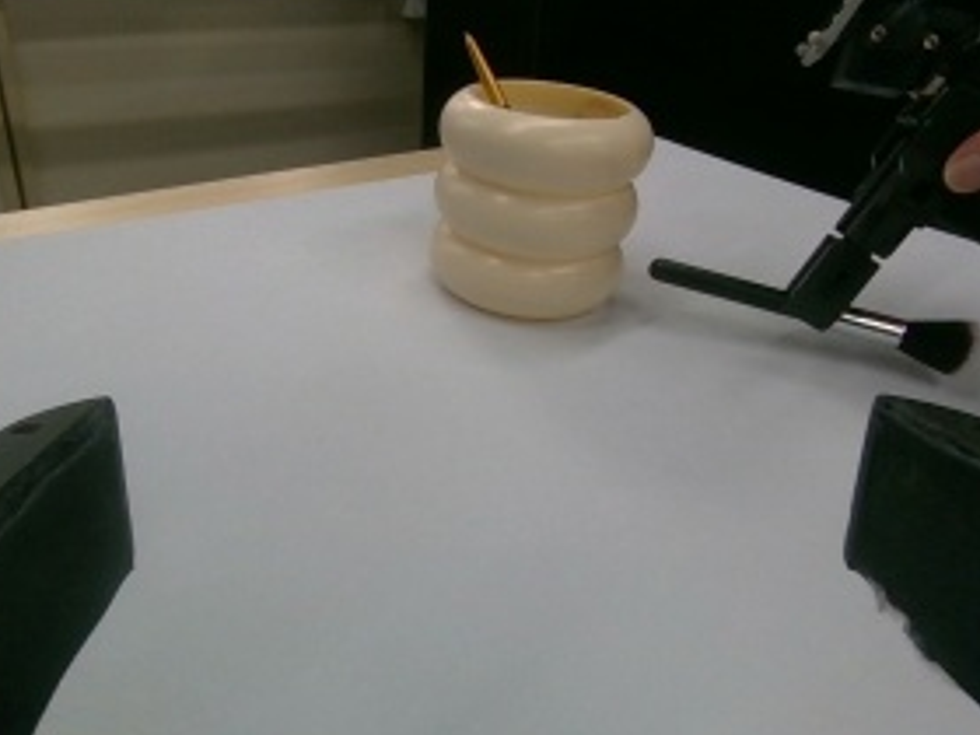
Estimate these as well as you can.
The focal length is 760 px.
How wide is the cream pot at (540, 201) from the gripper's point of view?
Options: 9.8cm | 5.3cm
9.8cm
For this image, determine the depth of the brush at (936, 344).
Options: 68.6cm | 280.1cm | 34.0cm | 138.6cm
34.0cm
